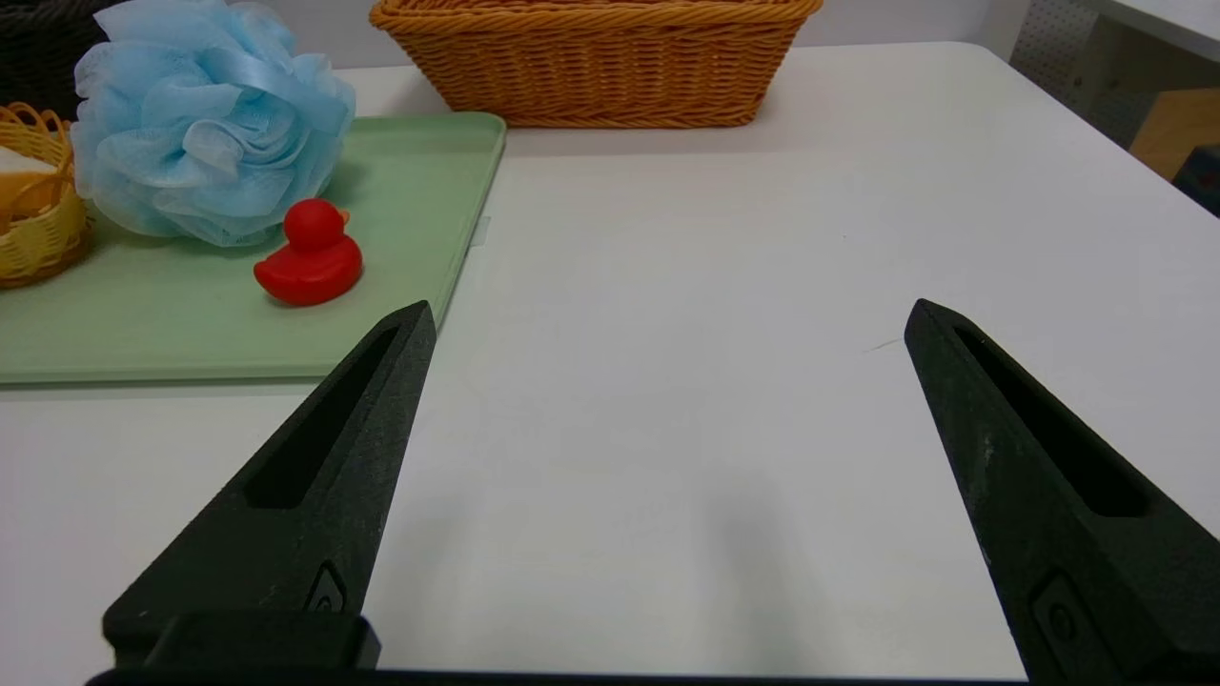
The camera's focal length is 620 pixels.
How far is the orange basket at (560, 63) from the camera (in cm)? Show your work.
True span ≈ 24.3 cm
Edge pixels: (416, 63), (780, 63)
Span in pixels = 780 − 416 = 364 px
Distance = focal length × true span / span in pixels = 620 × 24.3 / 364 = 41.4 cm
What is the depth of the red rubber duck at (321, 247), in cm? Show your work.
True span ≈ 5.1 cm
Edge pixels: (288, 302), (343, 212)
Span in pixels = √((343 − 288)² + (302 − 212)²) = 105 px
Distance = focal length × true span / span in pixels = 620 × 5.1 / 105 = 30.1 cm
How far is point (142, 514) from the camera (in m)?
0.222
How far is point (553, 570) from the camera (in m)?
0.198
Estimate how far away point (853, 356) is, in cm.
26.2
